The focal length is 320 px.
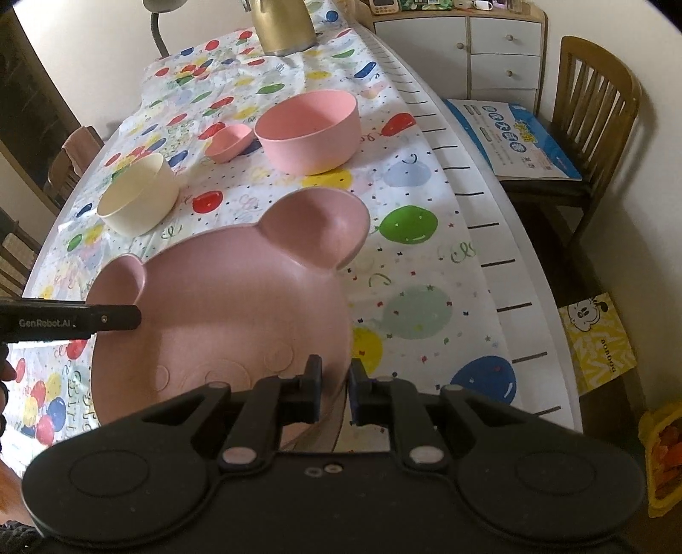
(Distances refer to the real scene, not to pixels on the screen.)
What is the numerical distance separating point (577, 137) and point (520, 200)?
0.377m

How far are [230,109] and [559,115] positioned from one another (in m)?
1.000

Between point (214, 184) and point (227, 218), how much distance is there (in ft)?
0.248

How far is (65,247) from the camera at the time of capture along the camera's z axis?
0.407m

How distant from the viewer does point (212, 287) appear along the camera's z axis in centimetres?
20.0

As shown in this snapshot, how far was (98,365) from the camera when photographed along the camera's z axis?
0.165 meters

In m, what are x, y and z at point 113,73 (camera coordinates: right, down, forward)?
(-0.910, -0.890, 0.824)

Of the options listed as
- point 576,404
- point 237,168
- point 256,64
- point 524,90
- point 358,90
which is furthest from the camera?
point 524,90

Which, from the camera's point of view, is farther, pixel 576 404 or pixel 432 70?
pixel 432 70

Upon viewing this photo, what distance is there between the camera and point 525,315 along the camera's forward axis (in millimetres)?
192

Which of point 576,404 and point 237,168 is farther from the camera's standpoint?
point 237,168

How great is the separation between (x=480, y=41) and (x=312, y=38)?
0.528m

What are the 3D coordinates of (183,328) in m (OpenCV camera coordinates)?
(-0.103, 0.026, 0.197)

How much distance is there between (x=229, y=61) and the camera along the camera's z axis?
2.209 feet

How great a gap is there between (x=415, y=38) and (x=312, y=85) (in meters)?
0.519

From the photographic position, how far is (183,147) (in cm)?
44.5

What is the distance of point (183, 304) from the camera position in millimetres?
200

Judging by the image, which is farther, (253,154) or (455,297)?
(253,154)

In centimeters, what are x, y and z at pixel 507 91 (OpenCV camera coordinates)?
(59.3, -68.3, 81.7)

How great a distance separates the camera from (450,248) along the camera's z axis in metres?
0.229

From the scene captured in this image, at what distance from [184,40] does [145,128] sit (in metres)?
0.616

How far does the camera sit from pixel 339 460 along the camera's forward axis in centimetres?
5.6

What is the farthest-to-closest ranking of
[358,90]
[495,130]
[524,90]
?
[524,90] → [495,130] → [358,90]
